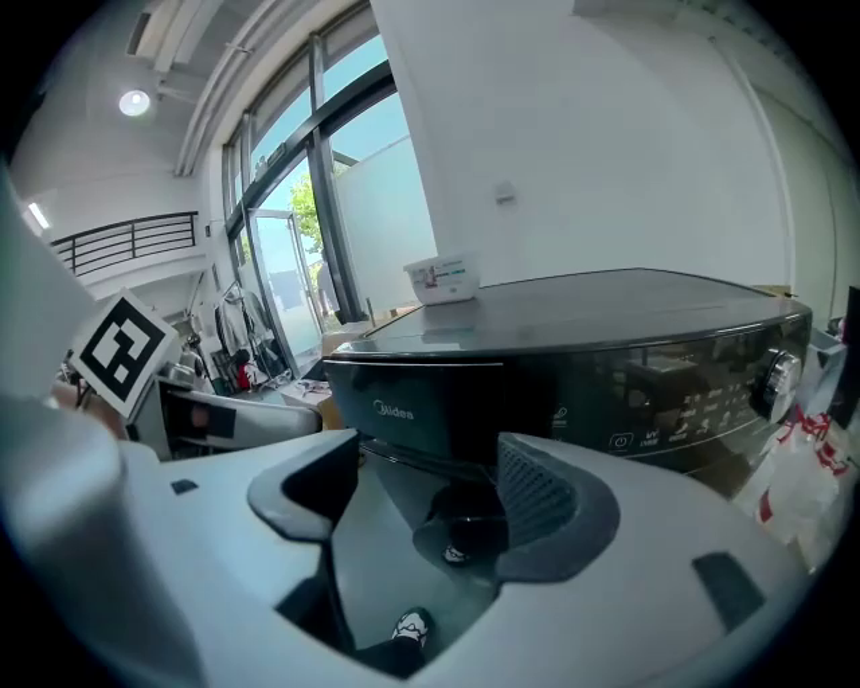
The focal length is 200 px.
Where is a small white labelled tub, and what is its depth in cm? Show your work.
Position in the image: (442, 280)
Opposite edges: (411, 285), (478, 274)
Size in pixels = sqrt((478 - 411)^2 + (285 - 274)^2) = 68 px
True size: about 14.0 cm
Depth = focal length * true size / size in pixels = 200 * 14.0 / 68 = 41.2 cm
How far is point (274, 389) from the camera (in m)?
2.253
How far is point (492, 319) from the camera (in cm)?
16.4
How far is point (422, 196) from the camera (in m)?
1.175
